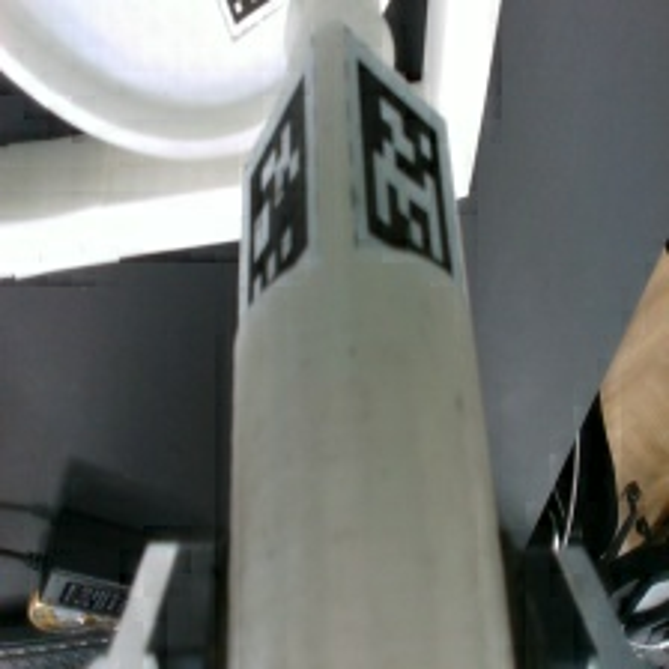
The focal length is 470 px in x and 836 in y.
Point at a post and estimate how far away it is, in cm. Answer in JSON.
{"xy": [344, 389], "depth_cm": 7.4}
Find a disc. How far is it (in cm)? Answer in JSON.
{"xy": [165, 76], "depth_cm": 21.2}
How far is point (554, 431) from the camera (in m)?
0.41
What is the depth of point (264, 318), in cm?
8.3
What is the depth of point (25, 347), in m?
0.30
